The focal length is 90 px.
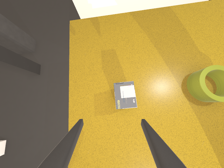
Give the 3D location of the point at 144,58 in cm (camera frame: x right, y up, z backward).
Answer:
(11.6, 9.2, -32.2)

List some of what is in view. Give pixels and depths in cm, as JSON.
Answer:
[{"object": "box", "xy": [125, 95], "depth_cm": 20.8}]

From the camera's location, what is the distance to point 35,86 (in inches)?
49.08

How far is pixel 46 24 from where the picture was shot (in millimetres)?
1458

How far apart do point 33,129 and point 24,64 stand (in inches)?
32.48

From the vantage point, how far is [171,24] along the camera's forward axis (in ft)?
1.12

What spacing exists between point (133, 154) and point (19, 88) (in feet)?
5.58

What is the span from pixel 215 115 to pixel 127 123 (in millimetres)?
266

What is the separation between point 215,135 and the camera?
0.26 meters

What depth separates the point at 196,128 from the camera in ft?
0.87

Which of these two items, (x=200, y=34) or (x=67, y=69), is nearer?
(x=200, y=34)

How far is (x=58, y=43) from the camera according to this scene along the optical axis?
136.5 cm

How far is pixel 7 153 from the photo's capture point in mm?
1093

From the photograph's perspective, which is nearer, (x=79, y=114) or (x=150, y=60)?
(x=79, y=114)

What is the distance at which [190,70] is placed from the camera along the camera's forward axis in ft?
0.99

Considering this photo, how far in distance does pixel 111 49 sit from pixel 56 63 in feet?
4.16

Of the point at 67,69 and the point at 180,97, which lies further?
the point at 67,69

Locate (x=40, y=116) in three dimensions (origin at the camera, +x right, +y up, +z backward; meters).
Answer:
(-0.936, -0.417, -1.158)
